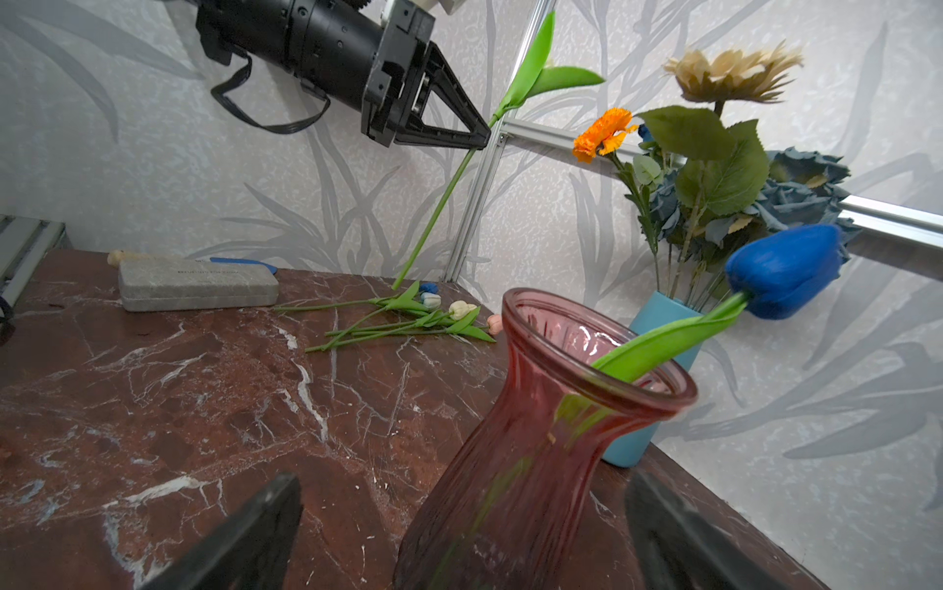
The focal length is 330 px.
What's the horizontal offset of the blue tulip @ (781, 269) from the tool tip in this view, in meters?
0.145 m right
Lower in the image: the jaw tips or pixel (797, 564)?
Pixel (797, 564)
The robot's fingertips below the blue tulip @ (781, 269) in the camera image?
Yes
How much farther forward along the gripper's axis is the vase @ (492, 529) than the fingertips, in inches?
1.7 in
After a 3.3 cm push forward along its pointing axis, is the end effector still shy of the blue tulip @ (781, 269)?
Yes
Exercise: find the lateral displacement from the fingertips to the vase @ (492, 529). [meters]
0.019 m right
